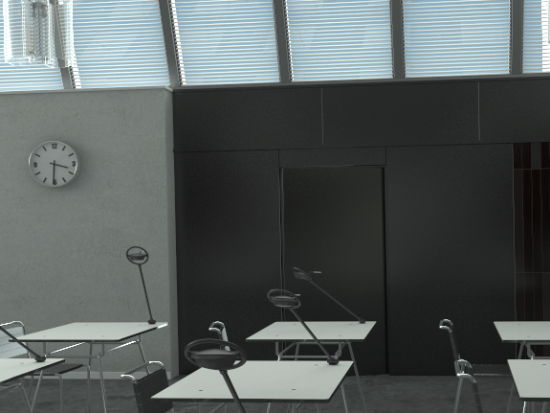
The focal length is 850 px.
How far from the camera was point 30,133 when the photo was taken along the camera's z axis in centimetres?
770

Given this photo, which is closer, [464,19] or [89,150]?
[464,19]

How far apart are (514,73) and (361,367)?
283cm

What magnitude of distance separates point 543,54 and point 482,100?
0.63 m

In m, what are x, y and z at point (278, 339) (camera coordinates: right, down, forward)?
(0.02, 0.77, 4.92)

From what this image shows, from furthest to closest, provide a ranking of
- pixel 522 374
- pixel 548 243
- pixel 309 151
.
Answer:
pixel 309 151, pixel 548 243, pixel 522 374

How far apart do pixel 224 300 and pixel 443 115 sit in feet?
8.20

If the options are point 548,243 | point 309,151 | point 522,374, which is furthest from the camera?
point 309,151

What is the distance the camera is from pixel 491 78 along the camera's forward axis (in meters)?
7.11

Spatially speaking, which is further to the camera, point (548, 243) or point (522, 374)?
point (548, 243)

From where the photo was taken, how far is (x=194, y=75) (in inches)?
301

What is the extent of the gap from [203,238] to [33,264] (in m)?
1.50

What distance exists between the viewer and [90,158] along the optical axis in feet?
24.9

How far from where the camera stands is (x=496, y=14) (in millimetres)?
7000

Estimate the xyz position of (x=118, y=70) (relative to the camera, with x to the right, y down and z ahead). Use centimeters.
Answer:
(-139, -121, 776)

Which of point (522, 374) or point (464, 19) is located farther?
point (464, 19)

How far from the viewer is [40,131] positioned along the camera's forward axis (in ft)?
25.2

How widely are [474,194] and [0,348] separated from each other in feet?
12.8

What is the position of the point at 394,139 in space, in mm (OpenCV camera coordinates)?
(1027, -575, 7249)

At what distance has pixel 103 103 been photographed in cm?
758

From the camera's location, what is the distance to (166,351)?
7.42m

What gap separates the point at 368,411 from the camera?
5881mm

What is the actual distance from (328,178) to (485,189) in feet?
4.40
